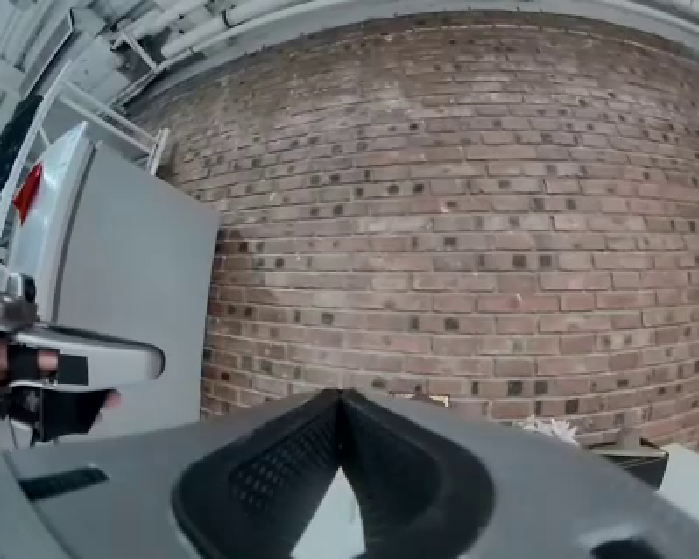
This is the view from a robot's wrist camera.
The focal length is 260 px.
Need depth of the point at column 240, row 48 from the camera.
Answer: 1.163 metres.
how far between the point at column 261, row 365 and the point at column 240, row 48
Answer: 1.717 metres.
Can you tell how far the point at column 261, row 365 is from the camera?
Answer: 0.836 metres.
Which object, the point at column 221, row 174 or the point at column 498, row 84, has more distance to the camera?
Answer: The point at column 221, row 174.
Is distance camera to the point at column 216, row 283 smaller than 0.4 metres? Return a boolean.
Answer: False
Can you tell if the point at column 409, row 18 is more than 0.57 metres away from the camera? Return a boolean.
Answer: True
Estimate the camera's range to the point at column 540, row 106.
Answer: 0.698 metres.
